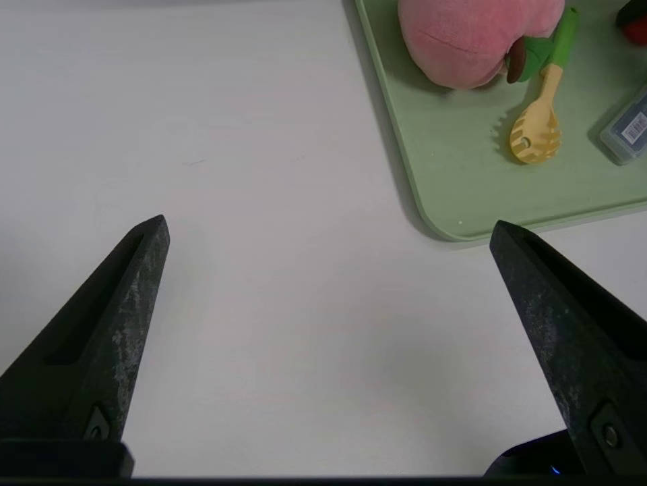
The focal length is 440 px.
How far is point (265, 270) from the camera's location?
28.8 cm

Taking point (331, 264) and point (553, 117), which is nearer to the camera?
point (331, 264)

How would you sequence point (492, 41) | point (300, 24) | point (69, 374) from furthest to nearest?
point (300, 24) > point (492, 41) > point (69, 374)

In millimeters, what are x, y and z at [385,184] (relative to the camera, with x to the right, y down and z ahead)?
(45, -43, 326)

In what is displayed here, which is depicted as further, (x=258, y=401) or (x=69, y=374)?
(x=258, y=401)

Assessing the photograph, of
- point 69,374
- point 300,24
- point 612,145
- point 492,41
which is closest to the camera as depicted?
point 69,374

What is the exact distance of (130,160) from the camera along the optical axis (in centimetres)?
28.4

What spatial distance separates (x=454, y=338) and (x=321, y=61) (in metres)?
0.230

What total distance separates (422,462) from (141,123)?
294 mm

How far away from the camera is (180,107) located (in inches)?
11.87

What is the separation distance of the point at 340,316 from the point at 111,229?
15.9cm

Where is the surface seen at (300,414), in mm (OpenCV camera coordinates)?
(-15, 108, 271)

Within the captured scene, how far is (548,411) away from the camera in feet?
1.029

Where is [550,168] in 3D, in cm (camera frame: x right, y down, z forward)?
(18.3, -6.0, 36.4)

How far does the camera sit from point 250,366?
0.271 meters

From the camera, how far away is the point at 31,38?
0.287m

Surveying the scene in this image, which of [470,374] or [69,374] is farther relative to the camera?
[470,374]

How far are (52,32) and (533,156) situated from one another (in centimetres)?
36.7

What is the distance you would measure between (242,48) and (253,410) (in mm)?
258

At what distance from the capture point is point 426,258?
319 millimetres

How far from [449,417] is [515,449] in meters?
0.052

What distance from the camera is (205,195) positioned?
0.291 meters

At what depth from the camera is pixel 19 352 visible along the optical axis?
0.790 ft
